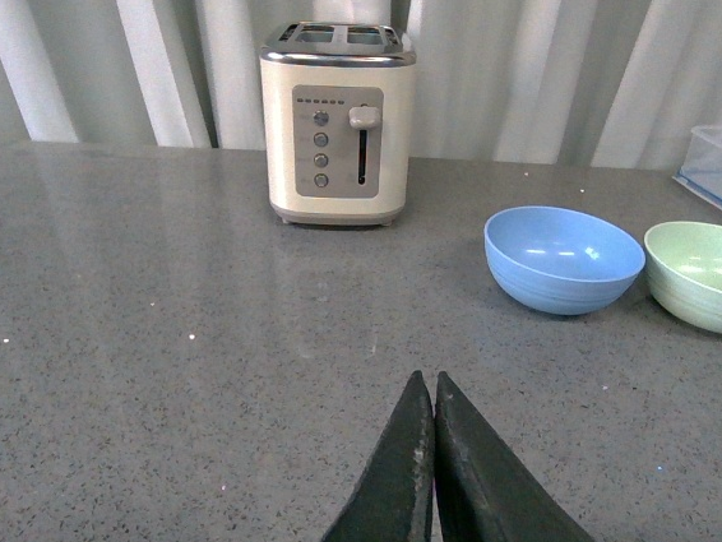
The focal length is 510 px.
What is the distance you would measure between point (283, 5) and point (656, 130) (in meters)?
0.567

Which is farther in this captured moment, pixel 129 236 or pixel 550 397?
pixel 129 236

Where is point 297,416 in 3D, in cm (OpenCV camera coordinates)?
(-4.1, 9.5, 33.3)

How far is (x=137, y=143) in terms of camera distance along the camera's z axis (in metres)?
0.801

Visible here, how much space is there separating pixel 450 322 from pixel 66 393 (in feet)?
0.946

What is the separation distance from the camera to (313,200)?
0.530 metres

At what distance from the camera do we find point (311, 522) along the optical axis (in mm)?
269

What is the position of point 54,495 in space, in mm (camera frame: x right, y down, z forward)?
(-169, 124, 280)

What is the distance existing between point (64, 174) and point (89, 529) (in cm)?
55.8

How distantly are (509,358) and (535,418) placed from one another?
60 mm

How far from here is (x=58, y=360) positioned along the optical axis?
0.373 meters

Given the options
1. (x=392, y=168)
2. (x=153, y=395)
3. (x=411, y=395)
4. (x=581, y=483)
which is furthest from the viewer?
(x=392, y=168)

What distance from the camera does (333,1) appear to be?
2.180 ft

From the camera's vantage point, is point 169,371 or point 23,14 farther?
point 23,14

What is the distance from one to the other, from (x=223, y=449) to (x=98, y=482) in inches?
2.73

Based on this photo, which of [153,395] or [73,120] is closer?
[153,395]

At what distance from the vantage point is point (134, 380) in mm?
357

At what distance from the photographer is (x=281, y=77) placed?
0.475 metres

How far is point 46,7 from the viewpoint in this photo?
2.281ft

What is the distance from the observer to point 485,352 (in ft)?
1.285

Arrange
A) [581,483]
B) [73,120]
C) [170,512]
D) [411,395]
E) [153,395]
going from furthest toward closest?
[73,120], [153,395], [581,483], [170,512], [411,395]

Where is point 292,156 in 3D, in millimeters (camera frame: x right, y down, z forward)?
(-67, -113, 507)

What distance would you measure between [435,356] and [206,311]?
19.4 cm
